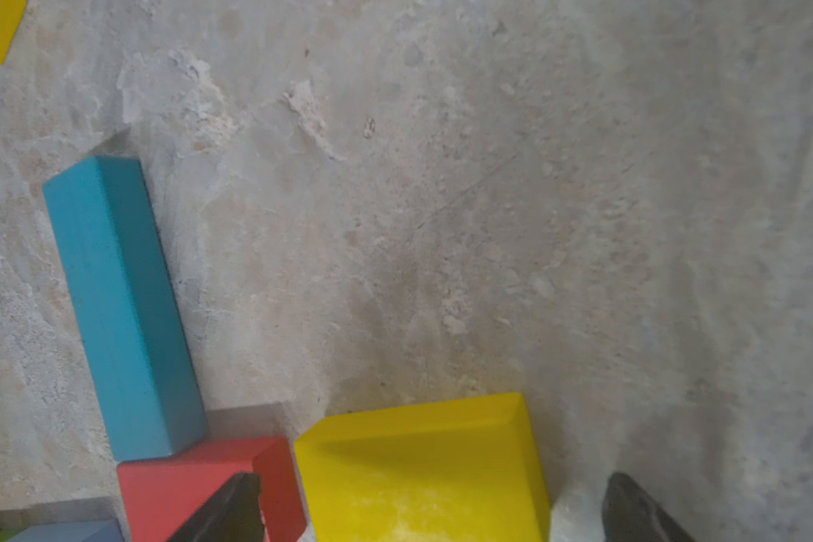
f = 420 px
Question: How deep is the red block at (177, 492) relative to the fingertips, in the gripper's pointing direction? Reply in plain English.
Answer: Around 22 millimeters to go.

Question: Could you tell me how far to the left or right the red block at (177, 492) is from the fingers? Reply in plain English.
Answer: 78 millimeters to the left.

